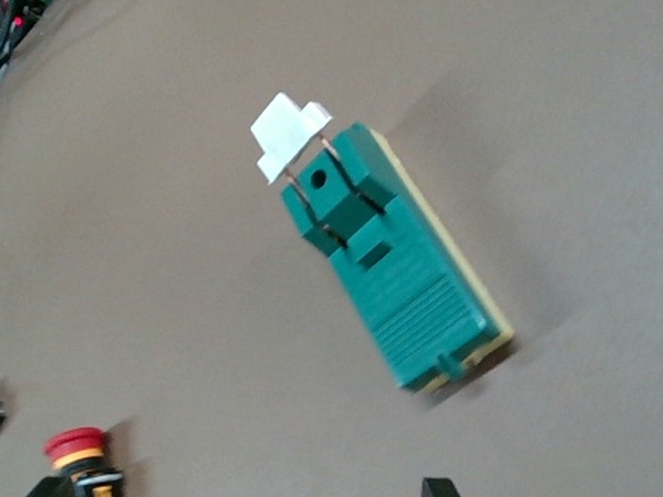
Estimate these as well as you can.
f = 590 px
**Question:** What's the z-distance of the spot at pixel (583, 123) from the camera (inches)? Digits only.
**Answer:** 9.3

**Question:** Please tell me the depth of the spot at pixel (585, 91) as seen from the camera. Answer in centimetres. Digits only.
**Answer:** 23.8

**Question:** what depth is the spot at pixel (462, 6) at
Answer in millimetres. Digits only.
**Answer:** 283

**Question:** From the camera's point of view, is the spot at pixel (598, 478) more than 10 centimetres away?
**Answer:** yep

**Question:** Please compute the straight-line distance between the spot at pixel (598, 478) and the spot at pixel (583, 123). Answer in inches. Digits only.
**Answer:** 5.2

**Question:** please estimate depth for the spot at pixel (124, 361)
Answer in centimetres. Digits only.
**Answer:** 38.6

